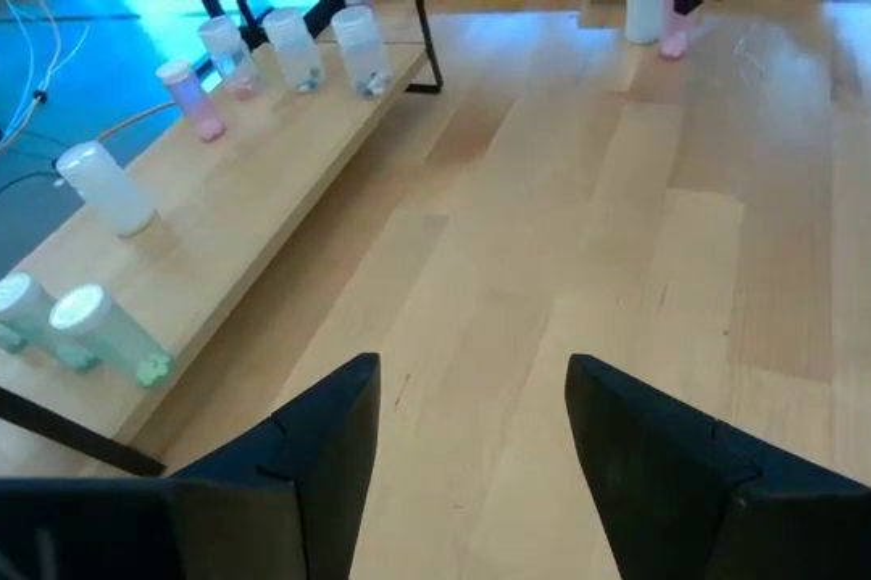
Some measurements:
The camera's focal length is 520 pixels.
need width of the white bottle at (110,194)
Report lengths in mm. 34 millimetres
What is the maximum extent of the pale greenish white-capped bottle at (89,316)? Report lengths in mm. 68 millimetres
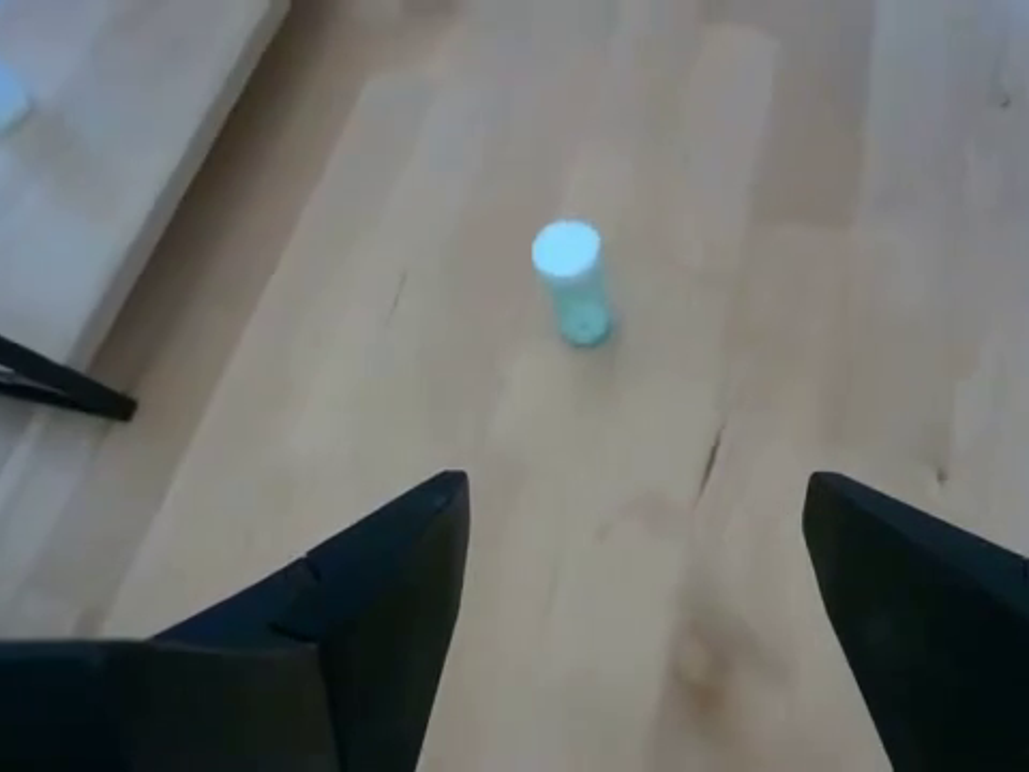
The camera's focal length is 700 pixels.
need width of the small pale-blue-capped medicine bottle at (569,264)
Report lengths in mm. 22 millimetres
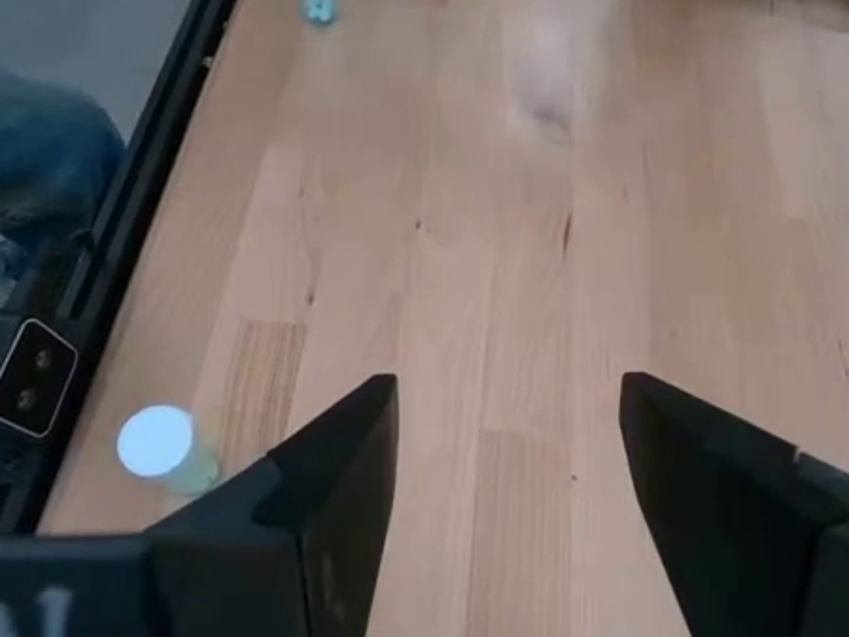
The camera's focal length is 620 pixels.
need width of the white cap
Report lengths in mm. 27 millimetres
